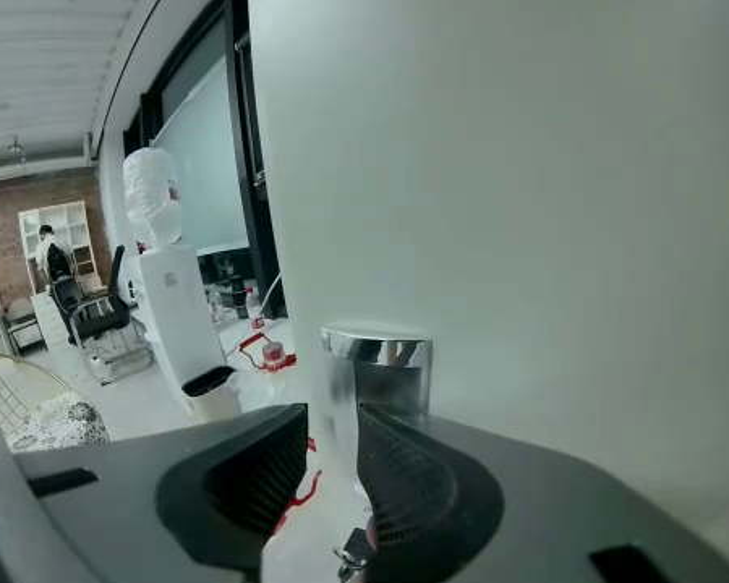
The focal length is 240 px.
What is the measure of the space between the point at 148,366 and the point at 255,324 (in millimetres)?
1319

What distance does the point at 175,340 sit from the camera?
0.911 metres

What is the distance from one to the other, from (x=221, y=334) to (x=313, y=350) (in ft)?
4.234

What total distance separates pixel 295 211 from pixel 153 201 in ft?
3.926

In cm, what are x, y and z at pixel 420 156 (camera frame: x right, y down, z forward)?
(2.1, -4.9, 8.2)

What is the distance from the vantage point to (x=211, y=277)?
5.491 feet

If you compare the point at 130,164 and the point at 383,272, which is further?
the point at 130,164

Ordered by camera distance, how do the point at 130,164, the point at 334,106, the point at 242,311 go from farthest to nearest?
the point at 242,311, the point at 130,164, the point at 334,106

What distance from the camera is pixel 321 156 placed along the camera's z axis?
0.099m

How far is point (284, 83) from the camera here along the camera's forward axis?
0.307 feet

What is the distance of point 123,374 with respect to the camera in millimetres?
1347

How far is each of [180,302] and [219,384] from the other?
1.394 ft

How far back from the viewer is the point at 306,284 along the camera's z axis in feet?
0.410

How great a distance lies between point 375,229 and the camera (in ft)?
0.377

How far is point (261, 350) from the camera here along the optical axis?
679 millimetres

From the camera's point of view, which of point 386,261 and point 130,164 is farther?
point 130,164

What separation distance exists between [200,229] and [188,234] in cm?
23.2

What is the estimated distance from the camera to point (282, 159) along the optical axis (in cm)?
10.9

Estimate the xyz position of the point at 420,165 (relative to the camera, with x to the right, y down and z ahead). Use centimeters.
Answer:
(2.1, -4.6, 8.4)

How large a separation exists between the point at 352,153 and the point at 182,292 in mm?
1176

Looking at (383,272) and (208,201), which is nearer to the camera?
(383,272)

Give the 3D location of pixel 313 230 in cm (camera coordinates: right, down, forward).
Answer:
(-2.5, -3.0, 11.6)

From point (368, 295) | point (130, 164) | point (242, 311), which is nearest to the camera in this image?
point (368, 295)
